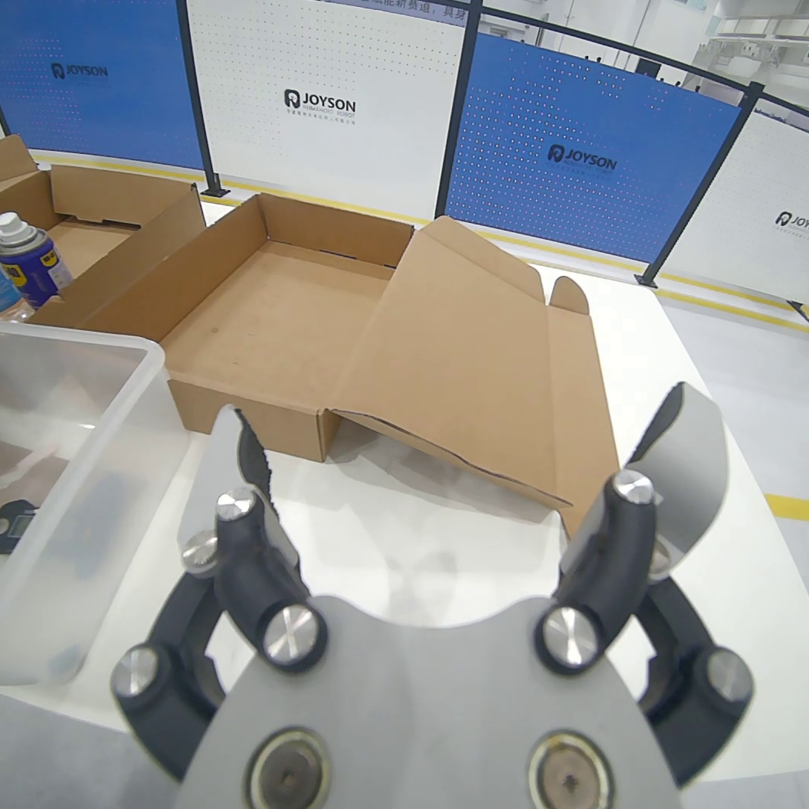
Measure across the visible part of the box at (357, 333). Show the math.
True size ~ 48.3 cm
Opposite edges: (145, 275), (605, 401)
Size in pixels = sqrt((605 - 145)**2 + (401 - 275)**2) = 477 px
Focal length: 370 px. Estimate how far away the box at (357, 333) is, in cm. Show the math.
Distance from the camera = focal length * true size / size in pixels = 370 * 48.3 / 477 = 37.5 cm
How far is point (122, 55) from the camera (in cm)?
186.2
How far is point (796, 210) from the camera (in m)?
2.033
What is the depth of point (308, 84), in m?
1.933
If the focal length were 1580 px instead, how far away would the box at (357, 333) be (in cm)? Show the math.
Distance from the camera = focal length * true size / size in pixels = 1580 * 48.3 / 477 = 160.0 cm
